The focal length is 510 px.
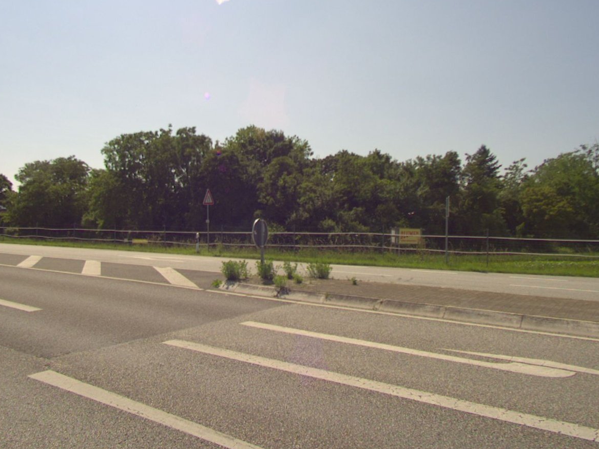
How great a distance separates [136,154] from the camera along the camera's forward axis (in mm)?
60706

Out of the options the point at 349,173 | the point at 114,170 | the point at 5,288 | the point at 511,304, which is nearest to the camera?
the point at 511,304

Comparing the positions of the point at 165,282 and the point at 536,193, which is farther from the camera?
the point at 536,193

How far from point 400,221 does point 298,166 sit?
14.0 m

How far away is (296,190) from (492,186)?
25.1 metres

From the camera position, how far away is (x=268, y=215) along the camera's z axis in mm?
57622

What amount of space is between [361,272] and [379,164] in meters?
57.2

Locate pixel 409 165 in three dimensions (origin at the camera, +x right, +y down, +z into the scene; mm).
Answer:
(13964, -7413, 68587)

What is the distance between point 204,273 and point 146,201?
53123mm

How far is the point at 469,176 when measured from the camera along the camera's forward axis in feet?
228

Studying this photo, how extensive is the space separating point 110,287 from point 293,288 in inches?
156

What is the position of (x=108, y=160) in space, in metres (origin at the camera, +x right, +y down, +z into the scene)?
(-24.86, -8.13, 63.70)

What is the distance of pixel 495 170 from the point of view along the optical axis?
79.9m

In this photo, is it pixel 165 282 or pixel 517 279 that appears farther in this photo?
pixel 517 279

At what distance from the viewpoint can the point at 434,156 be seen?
66.0 m

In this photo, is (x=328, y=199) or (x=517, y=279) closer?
(x=517, y=279)

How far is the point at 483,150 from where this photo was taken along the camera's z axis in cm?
8198

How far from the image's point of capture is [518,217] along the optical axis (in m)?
73.0

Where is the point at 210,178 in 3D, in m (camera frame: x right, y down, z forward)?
(-10.67, -5.36, 60.23)

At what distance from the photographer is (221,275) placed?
1295 cm

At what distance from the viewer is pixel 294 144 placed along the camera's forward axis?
249 feet

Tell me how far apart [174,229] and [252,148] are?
15.3 meters

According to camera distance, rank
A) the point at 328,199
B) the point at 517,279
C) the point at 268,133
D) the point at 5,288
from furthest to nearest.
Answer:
the point at 268,133 → the point at 328,199 → the point at 517,279 → the point at 5,288
